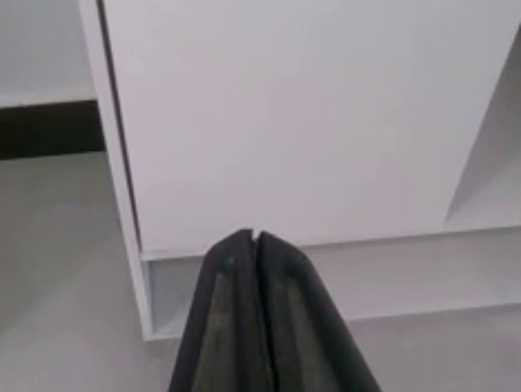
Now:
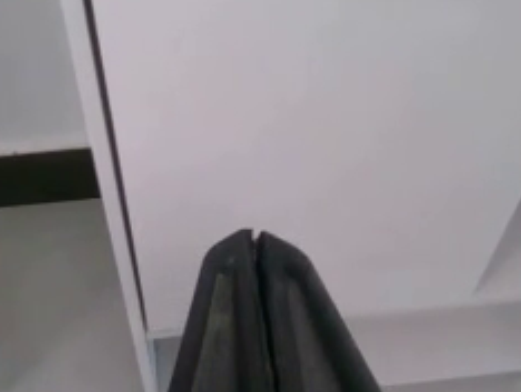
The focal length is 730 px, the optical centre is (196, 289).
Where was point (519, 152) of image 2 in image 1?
[479, 72]
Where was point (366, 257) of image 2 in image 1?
[343, 179]
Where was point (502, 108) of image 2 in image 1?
[460, 26]
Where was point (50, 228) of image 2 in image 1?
[52, 178]
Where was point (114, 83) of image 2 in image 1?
out of view
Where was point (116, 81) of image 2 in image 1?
out of view
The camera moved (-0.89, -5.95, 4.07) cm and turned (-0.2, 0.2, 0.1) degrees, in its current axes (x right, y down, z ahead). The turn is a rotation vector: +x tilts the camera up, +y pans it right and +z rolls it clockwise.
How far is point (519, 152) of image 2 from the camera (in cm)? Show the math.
Same point in image 1: (479, 72)
Lens distortion: small
Without the rotation = (479, 72) rotated by (0.2, -0.2, -0.1) degrees = (476, 69)
Shift in y = 69 - 152 = -83 px
Pixels from centre = 69 - 289 = -220 px
Depth = (focal length * move down - pixels from centre * move ahead) / shift = (730 * (-5.95) - (-220) * 4.07) / (-83) = (-4343.5 - (-895.4)) / (-83) = -3448.1 / (-83) = 41.5 cm
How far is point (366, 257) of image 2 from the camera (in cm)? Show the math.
Same point in image 1: (343, 179)
Lens distortion: small
Without the rotation = (343, 179) rotated by (0.2, -0.2, -0.1) degrees = (340, 176)
Shift in y = 176 - 257 = -81 px
Pixels from centre = 176 - 289 = -113 px
Depth = (focal length * move down - pixels from centre * move ahead) / shift = (730 * (-5.95) - (-113) * 4.07) / (-81) = (-4343.5 - (-459.91)) / (-81) = -3883.59 / (-81) = 47.9 cm
